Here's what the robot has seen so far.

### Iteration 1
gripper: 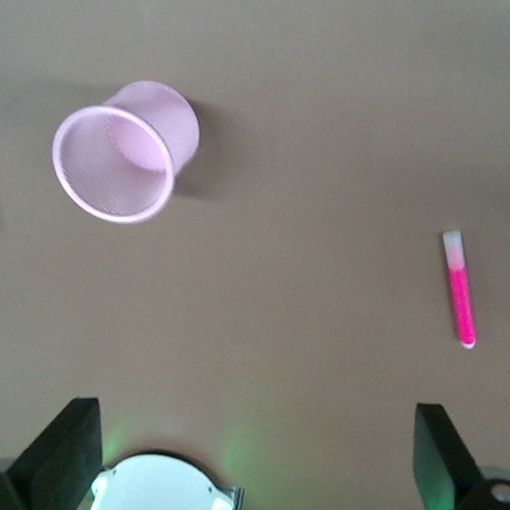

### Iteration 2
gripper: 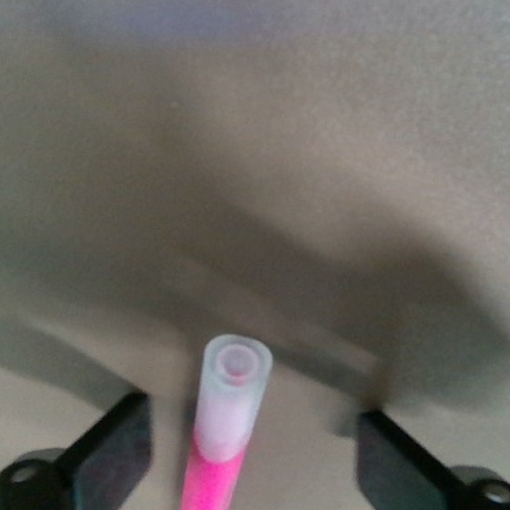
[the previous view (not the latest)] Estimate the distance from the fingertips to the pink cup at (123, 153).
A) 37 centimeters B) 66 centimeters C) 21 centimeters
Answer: A) 37 centimeters
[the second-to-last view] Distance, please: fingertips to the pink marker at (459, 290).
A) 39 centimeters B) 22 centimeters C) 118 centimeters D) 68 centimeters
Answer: A) 39 centimeters
